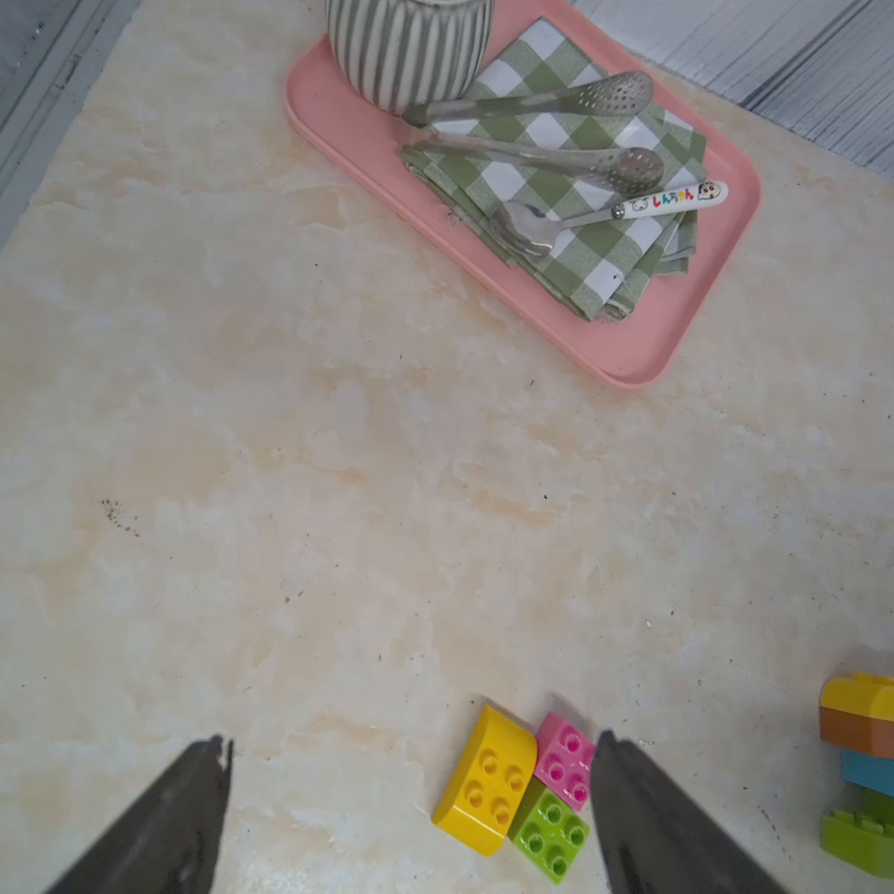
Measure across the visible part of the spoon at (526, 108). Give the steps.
Actual size ≈ 16.8 cm
Edges: (413, 126), (654, 89)
Size in pixels = √((654 - 413)² + (126 - 89)²) = 244 px
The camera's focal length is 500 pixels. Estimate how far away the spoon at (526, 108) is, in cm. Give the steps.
Distance = focal length · actual size / size in pixels = 500 · 16.8 / 244 = 34.4 cm
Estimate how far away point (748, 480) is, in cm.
33.4
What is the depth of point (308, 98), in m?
0.33
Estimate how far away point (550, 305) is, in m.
0.33
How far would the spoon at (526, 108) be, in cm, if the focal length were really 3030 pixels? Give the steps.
Distance = focal length · actual size / size in pixels = 3030 · 16.8 / 244 = 208.6 cm
